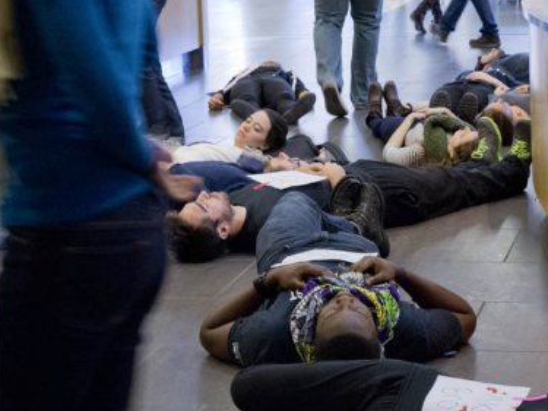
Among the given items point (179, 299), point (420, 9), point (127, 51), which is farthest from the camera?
point (420, 9)

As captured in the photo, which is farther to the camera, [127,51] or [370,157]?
[370,157]

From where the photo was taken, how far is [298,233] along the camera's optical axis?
4.77 meters

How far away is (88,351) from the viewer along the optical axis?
2.09 meters

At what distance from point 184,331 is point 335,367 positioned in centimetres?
137

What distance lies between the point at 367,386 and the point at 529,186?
3.68m

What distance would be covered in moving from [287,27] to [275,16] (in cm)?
107

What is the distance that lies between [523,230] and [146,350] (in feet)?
6.48

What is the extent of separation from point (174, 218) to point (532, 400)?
239 centimetres

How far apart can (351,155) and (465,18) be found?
6693 mm

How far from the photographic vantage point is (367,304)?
155 inches

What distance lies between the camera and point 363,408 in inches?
129

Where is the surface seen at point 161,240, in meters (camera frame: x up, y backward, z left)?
(-0.05, -2.14, 0.16)

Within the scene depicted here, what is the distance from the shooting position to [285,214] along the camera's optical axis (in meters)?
5.00

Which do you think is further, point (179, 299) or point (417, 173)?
point (417, 173)

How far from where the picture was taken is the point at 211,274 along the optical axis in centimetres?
535

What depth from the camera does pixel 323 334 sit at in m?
3.69

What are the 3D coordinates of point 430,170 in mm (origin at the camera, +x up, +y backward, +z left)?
(148, -6175, -660)

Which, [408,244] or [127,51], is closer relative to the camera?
[127,51]

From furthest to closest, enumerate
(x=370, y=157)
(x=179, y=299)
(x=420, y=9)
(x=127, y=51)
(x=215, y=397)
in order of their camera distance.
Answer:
(x=420, y=9)
(x=370, y=157)
(x=179, y=299)
(x=215, y=397)
(x=127, y=51)

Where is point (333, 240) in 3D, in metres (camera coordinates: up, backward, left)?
(-0.11, -4.72, -0.19)

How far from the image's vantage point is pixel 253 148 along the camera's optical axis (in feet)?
21.9

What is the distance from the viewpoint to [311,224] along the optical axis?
491 cm
